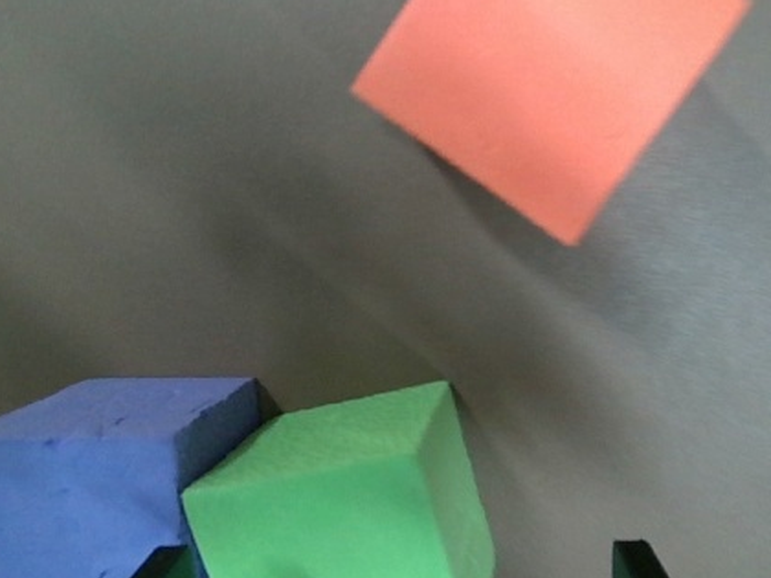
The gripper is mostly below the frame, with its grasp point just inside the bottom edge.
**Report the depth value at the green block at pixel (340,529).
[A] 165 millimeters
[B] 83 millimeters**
[A] 165 millimeters

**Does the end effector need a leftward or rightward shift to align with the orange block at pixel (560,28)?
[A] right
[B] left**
[A] right

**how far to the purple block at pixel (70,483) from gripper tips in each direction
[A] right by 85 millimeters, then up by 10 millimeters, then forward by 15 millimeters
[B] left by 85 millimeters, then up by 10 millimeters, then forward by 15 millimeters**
[B] left by 85 millimeters, then up by 10 millimeters, then forward by 15 millimeters

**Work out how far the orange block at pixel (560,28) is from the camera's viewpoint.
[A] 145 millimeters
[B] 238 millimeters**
[A] 145 millimeters

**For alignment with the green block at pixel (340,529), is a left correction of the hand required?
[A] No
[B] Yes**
[B] Yes

